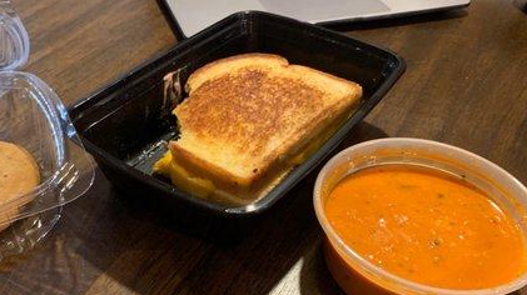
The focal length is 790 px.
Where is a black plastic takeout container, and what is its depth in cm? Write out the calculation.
Position in the image: (162, 81)
Opposite edges: (89, 149), (389, 51)
Apparent size = sqrt((389 - 89)^2 + (149 - 51)^2) = 316 px
Physical size ≈ 19.5 cm
Distance = focal length * physical size / apparent size = 790 * 19.5 / 316 = 48.8 cm
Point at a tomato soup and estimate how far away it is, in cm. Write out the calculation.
Position in the image: (427, 228)
Opposite edges: (329, 195), (525, 260)
Apparent size = sqrt((525 - 329)^2 + (260 - 195)^2) = 206 px
Physical size ≈ 10.6 cm
Distance = focal length * physical size / apparent size = 790 * 10.6 / 206 = 40.7 cm
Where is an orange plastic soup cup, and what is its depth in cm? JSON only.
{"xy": [406, 290], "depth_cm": 37.5}
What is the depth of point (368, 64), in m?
0.50
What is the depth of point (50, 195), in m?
0.42
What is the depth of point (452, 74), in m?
0.57
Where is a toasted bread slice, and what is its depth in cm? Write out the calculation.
Position in the image: (253, 124)
Opposite edges: (160, 171), (343, 79)
Apparent size = sqrt((343 - 160)^2 + (171 - 79)^2) = 205 px
Physical size ≈ 11.9 cm
Distance = focal length * physical size / apparent size = 790 * 11.9 / 205 = 45.9 cm
